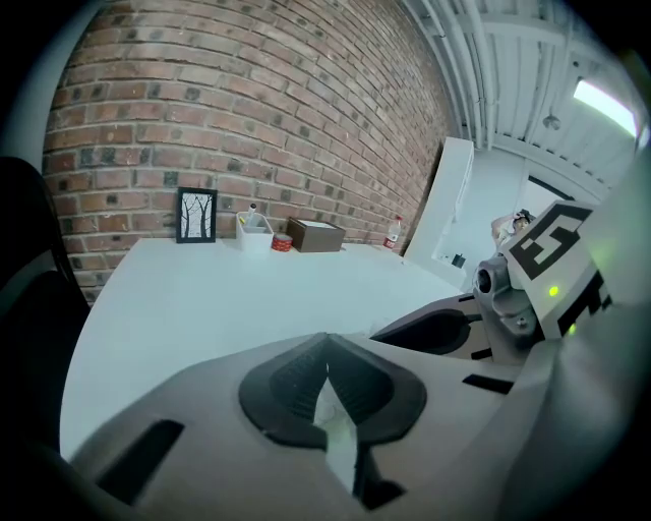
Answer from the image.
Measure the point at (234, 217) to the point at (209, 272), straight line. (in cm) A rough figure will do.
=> about 22 centimeters
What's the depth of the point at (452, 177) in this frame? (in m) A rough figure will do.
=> about 0.95 meters
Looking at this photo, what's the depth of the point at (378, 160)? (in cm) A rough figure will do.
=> about 66 centimeters
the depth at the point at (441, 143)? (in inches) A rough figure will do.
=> about 39 inches
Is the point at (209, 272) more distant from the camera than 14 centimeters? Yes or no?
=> yes
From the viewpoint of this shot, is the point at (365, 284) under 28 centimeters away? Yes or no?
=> no
